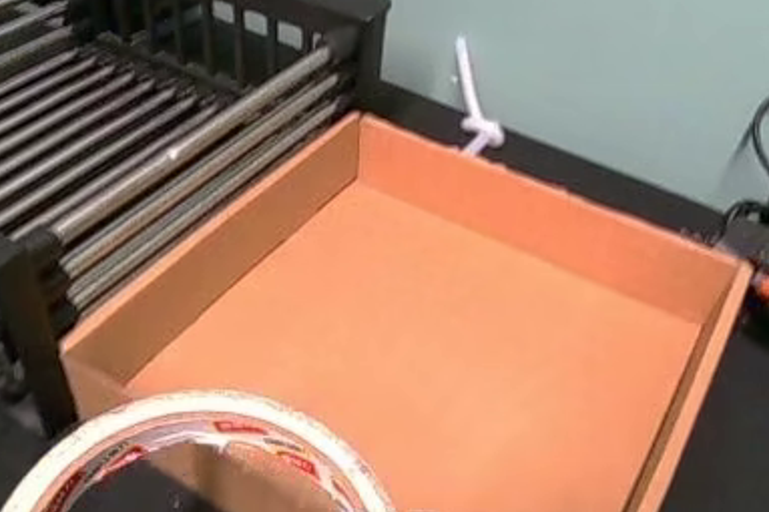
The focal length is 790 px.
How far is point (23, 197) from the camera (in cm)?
38.0
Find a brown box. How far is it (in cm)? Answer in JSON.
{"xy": [504, 338], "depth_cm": 34.5}
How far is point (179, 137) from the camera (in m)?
0.428
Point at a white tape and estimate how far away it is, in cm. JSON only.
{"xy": [219, 418], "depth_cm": 19.4}
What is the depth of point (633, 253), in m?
0.356
